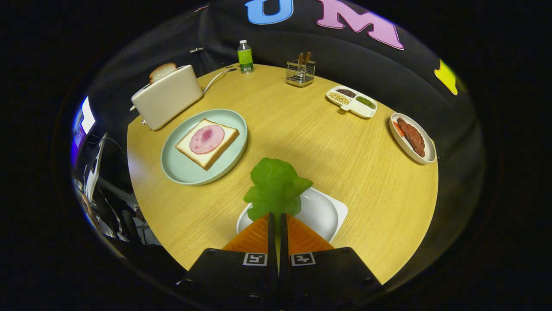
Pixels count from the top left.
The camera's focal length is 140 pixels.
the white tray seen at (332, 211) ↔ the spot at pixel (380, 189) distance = 4.7 inches.
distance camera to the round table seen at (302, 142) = 11.2 inches.
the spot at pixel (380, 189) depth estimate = 8.4 inches.
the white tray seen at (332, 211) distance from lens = 7.3 inches.
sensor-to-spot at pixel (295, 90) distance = 16.2 inches.
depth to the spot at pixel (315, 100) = 14.7 inches.
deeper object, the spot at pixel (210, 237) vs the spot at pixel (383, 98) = The spot at pixel (383, 98).
